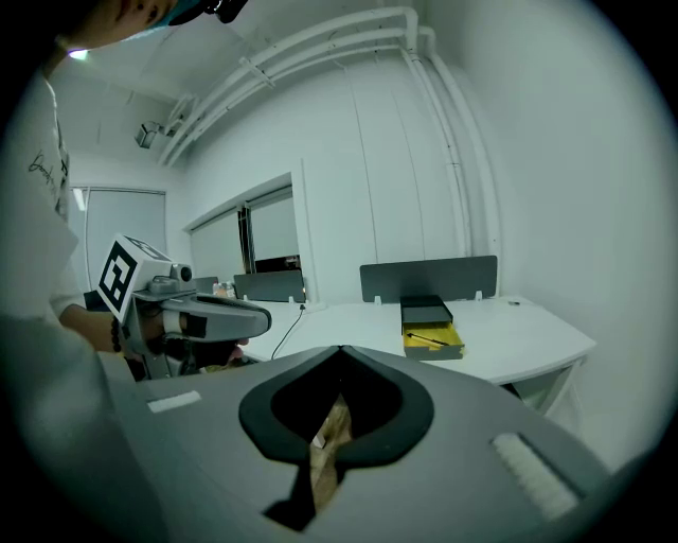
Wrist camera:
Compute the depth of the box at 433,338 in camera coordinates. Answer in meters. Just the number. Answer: 0.529
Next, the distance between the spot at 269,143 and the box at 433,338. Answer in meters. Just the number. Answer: 1.829
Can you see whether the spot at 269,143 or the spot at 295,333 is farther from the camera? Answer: spot at 269,143
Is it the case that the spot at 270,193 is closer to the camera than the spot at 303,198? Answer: no
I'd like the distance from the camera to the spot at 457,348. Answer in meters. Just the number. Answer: 0.399
